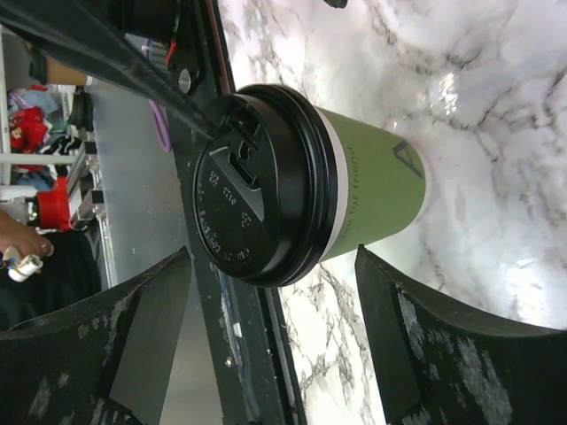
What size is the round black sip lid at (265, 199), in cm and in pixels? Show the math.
Actual size ~ 8.2 cm
Edge pixels: (259, 285), (273, 85)
Apparent size = sqrt((273 - 259)**2 + (285 - 85)**2) = 200 px
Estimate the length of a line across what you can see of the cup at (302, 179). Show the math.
Actual size ~ 7.7 cm
Edge pixels: (256, 85), (338, 254)
Apparent size = sqrt((338 - 256)**2 + (254 - 85)**2) = 188 px
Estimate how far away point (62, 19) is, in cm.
9.2
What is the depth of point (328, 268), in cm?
27.9
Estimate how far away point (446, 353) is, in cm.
6.6
